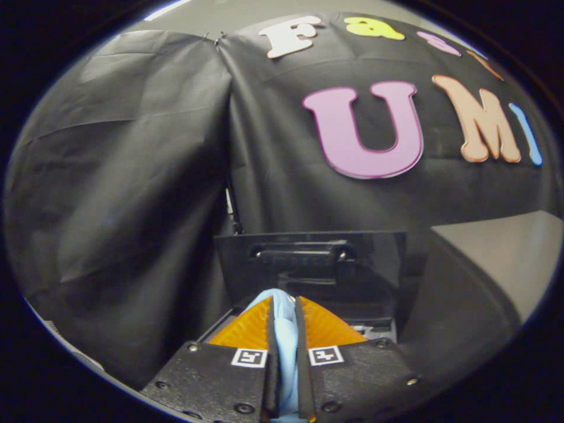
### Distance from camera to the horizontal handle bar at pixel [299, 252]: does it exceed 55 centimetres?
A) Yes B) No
B) No

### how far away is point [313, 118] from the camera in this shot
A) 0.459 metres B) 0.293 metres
A) 0.459 metres

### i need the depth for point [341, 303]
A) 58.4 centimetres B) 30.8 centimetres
B) 30.8 centimetres

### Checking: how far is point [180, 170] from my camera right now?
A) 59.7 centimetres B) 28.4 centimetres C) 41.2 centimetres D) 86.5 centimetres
C) 41.2 centimetres

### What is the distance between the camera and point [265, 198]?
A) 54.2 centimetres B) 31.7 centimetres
A) 54.2 centimetres

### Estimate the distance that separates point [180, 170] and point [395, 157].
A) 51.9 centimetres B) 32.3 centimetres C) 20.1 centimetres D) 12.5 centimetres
A) 51.9 centimetres

